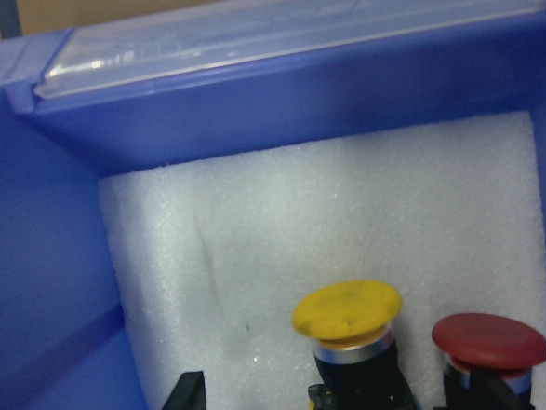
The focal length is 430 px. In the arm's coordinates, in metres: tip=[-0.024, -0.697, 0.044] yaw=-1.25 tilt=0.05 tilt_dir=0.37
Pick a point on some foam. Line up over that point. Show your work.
Foam: at (426, 210)
Going straight down, the gripper lands at: (333, 380)
Error right in the image ≈ 0.039 m
Error up in the image ≈ 0.062 m
Image right, in the arm's axes = (cos(yaw), sin(yaw)) = (cos(-1.25), sin(-1.25)) = (0.315, -0.949)
Image up, in the arm's axes = (-sin(yaw), cos(yaw)) = (0.949, 0.315)
Move = error right × image right + error up × image up = 0.039 × (0.315, -0.949) + 0.062 × (0.949, 0.315) = (0.071, -0.017) m
Target = tip + move = (-0.024, -0.697) + (0.071, -0.017) = (0.047, -0.714) m
Length of the move = √(0.071² + (-0.017)²) = 0.073 m
Already lined up (within 0.02 m)? 0.073 ≥ 0.02, so no
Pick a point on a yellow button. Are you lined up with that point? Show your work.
Yellow button: at (348, 309)
Going straight down, the gripper lands at: (333, 380)
Error right in the image ≈ 0.004 m
Error up in the image ≈ 0.029 m
Image right, in the arm's axes = (cos(yaw), sin(yaw)) = (cos(-1.25), sin(-1.25)) = (0.315, -0.949)
Image up, in the arm's axes = (-sin(yaw), cos(yaw)) = (0.949, 0.315)
Move = error right × image right + error up × image up = 0.004 × (0.315, -0.949) + 0.029 × (0.949, 0.315) = (0.029, 0.005) m
Target = tip + move = (-0.024, -0.697) + (0.029, 0.005) = (0.005, -0.692) m
Length of the move = √(0.029² + 0.005²) = 0.029 m
Lined up (within 0.02 m)? 0.029 ≥ 0.02, so no
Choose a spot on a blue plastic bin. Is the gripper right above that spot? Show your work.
Blue plastic bin: at (69, 384)
Going straight down, the gripper lands at: (333, 380)
Error right in the image ≈ -0.089 m
Error up in the image ≈ 0.008 m
Image right, in the arm's axes = (cos(yaw), sin(yaw)) = (cos(-1.25), sin(-1.25)) = (0.315, -0.949)
Image up, in the arm's axes = (-sin(yaw), cos(yaw)) = (0.949, 0.315)
Move = error right × image right + error up × image up = -0.089 × (0.315, -0.949) + 0.008 × (0.949, 0.315) = (-0.020, 0.087) m
Target = tip + move = (-0.024, -0.697) + (-0.020, 0.087) = (-0.044, -0.610) m
Length of the move = √((-0.020)² + 0.087²) = 0.089 m
Lined up (within 0.02 m)? 0.089 ≥ 0.02, so no
